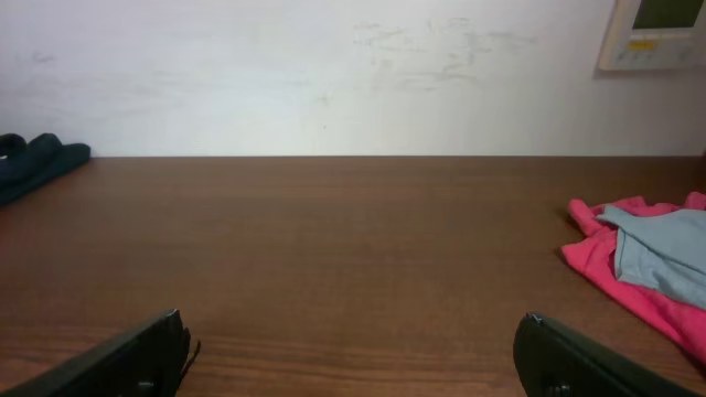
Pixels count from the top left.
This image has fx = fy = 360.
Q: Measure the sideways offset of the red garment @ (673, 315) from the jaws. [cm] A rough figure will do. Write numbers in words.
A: Right by twenty-six centimetres
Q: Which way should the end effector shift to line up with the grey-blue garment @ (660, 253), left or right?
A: Right
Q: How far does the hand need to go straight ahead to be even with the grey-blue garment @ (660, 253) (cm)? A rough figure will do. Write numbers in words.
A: Twenty-three centimetres
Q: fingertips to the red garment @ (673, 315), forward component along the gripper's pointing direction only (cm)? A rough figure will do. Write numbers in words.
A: Fifteen centimetres
